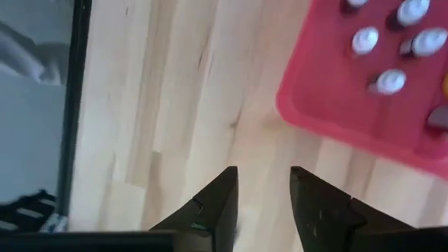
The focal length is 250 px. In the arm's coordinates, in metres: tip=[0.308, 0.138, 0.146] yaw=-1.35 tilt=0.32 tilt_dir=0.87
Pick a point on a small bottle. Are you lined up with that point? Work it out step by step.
Small bottle: at (423, 45)
Going straight down, the gripper lands at: (284, 140)
Offset right in the picture ≈ 0.108 m
Offset up in the picture ≈ 0.081 m
Picture right, in the arm's axes = (cos(yaw), sin(yaw)) = (cos(-1.35), sin(-1.35)) = (0.219, -0.976)
Picture up, in the arm's axes = (-sin(yaw), cos(yaw)) = (0.976, 0.219)
Move = offset right · picture right + offset up · picture up = 0.108 · (0.219, -0.976) + 0.081 · (0.976, 0.219) = (0.103, -0.088) m
Target = tip + move = (0.308, 0.138) + (0.103, -0.088) = (0.411, 0.050) m
Length of the move = √(0.103² + (-0.088)²) = 0.135 m
Lined up (within 0.02 m)? 0.135 ≥ 0.02, so no
